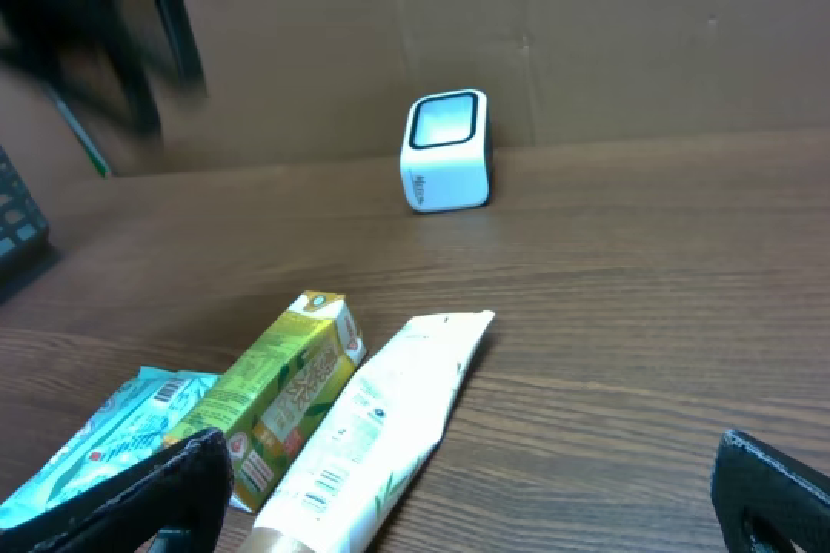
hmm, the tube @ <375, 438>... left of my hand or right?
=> Left
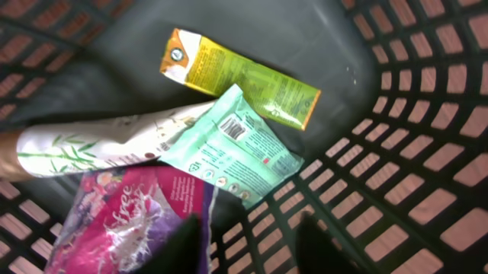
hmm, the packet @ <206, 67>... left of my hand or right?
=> Left
